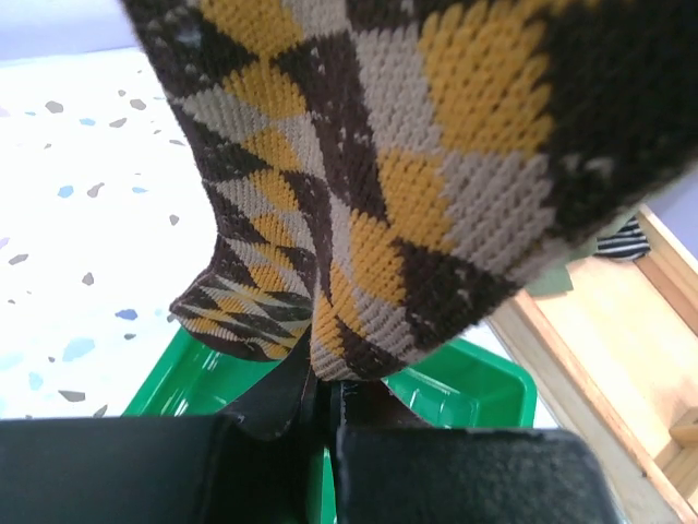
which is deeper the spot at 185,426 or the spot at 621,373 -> spot at 621,373
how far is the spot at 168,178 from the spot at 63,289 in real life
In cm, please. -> 13.0
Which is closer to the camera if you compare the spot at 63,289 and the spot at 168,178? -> spot at 63,289
